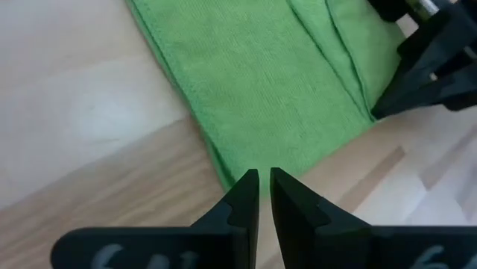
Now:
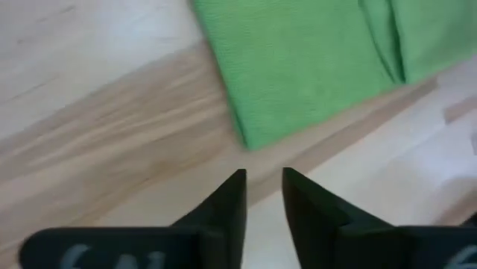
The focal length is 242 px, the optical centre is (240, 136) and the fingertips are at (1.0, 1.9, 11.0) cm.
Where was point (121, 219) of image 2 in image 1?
out of view
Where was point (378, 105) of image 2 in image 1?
[361, 175]
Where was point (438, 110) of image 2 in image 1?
[415, 176]
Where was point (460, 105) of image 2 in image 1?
[433, 169]
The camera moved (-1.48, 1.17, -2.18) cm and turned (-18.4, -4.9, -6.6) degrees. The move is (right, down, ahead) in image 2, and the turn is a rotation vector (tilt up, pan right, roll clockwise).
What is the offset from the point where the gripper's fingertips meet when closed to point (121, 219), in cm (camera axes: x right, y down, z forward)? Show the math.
Same point in image 1: out of view, so can't triangulate
Depth ≈ 13.4 cm
Right of the camera = (x - centre x) · depth / focal length = (121 - 240) · 13.4 / 242 = -6.6 cm
Down from the camera = (y - centre y) · depth / focal length = (219 - 136) · 13.4 / 242 = 4.6 cm
From the fingertips = (right, down, depth) - fingertips = (-6.6, 4.6, 13.4) - (1.0, 1.9, 11.0) = (-7.6, 2.7, 2.4) cm
Between the fingers? no
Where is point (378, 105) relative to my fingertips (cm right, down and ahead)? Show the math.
Same point in image 1: (361, 175)
Lens distortion: small
With the camera's turn undone = (361, 175) rotated by (18.4, 4.9, 6.6) degrees = (386, 112)
Parallax in x = 386 - 378 = 8 px, too small to triangulate
Depth ≈ 18.2 cm
Right of the camera = (x - centre x) · depth / focal length = (378 - 240) · 18.2 / 242 = 10.4 cm
Down from the camera = (y - centre y) · depth / focal length = (105 - 136) · 18.2 / 242 = -2.3 cm
From the fingertips = (right, down, depth) - fingertips = (10.4, -2.3, 18.2) - (1.0, 1.9, 11.0) = (9.4, -4.2, 7.2) cm
Between the fingers? no
